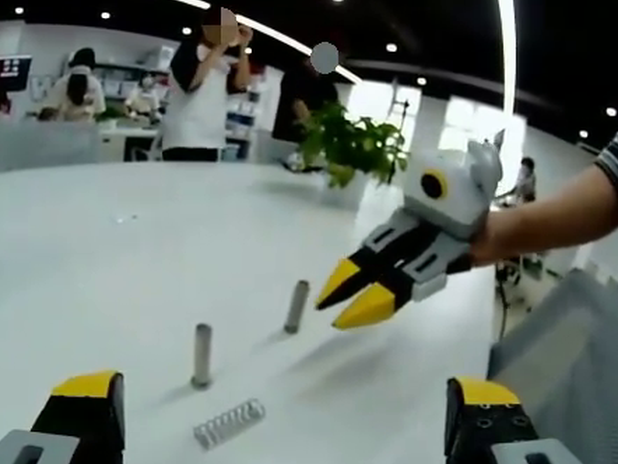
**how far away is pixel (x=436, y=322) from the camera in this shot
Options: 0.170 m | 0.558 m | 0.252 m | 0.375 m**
0.375 m

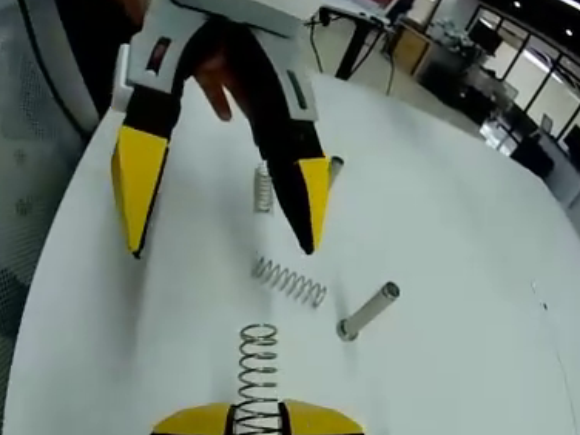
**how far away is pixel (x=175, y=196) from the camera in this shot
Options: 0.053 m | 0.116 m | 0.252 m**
0.252 m

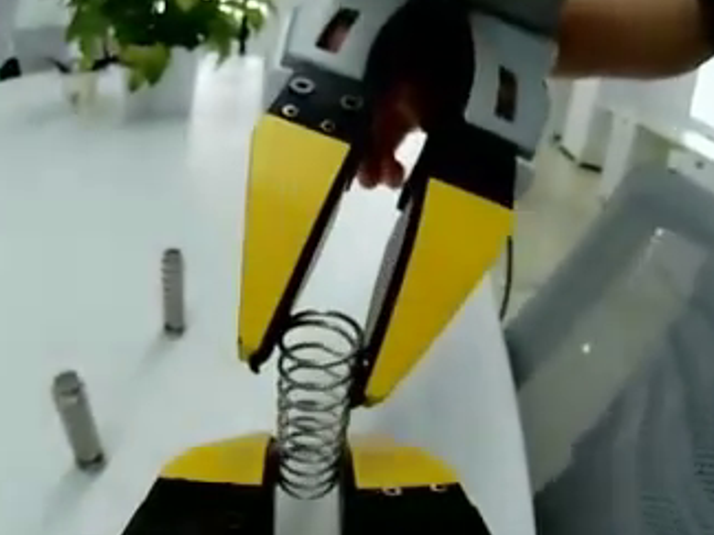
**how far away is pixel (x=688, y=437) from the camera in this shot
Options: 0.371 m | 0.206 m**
0.206 m

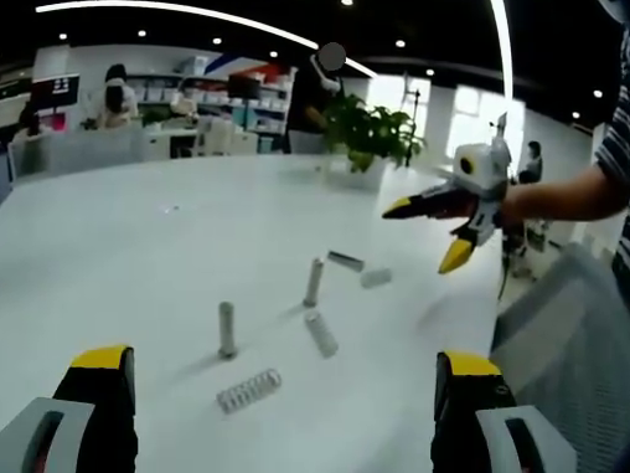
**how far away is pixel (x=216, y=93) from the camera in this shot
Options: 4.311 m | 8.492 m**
4.311 m

